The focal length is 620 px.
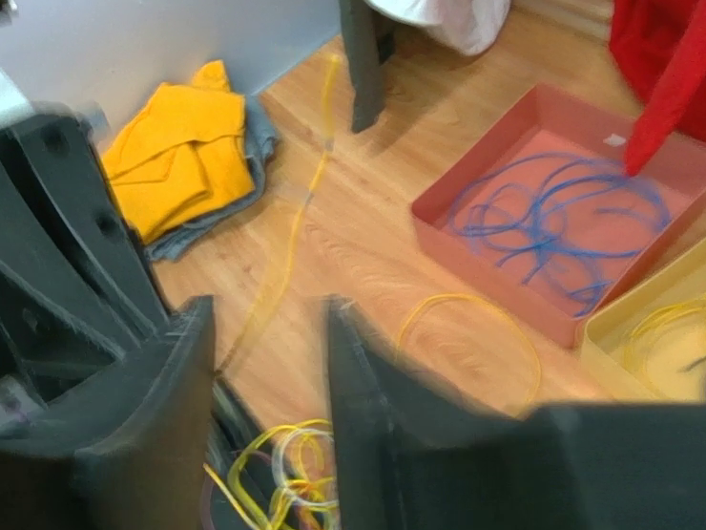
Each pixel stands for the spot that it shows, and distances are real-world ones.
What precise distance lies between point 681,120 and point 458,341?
0.245 metres

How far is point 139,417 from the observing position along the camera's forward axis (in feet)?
0.242

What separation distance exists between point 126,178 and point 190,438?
2.225 ft

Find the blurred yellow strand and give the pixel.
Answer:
[295, 227]

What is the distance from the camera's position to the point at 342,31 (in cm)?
59.5

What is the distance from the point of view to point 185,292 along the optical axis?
26.06 inches

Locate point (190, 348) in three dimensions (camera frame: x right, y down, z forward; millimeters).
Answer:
(-28, 14, 103)

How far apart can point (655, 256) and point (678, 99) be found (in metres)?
0.210

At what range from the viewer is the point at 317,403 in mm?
568

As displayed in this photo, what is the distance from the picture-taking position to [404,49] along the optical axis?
796 mm

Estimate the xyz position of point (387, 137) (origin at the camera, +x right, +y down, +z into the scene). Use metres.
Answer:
(0.038, -0.149, 0.721)

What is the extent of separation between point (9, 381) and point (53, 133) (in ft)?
0.301

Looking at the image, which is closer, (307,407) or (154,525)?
(154,525)

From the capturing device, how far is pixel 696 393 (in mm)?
515

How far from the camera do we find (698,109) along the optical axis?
0.450m

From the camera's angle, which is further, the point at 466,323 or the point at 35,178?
the point at 466,323

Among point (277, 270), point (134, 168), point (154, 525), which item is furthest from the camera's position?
point (134, 168)

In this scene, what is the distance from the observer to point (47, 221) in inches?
7.42
